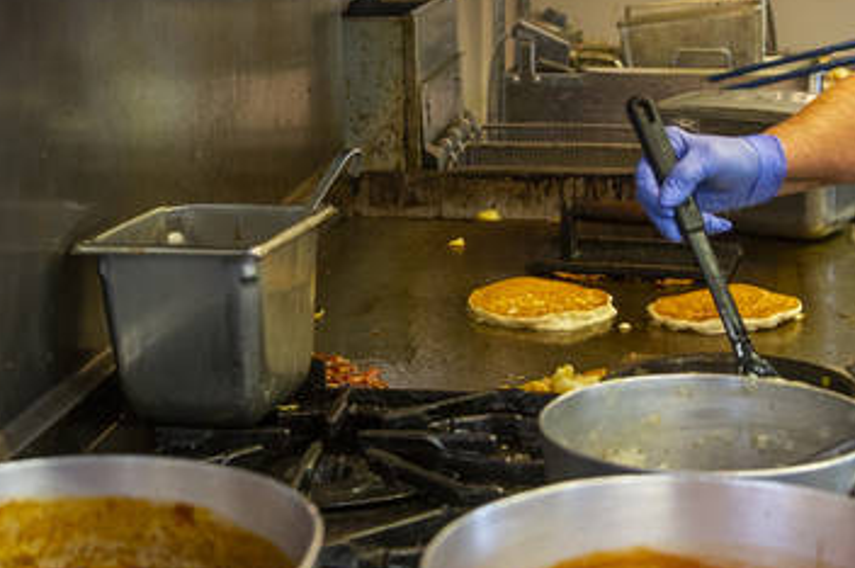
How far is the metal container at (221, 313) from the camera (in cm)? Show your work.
Opposite edges: (77, 252), (319, 252)
True size ≈ 27.1 cm
Size in the image = 319 − 77 = 242 px
Focal length ≈ 1800 px
Depth = focal length × true size ÷ size in the image = 1800 × 27.1 ÷ 242 = 201.6 cm
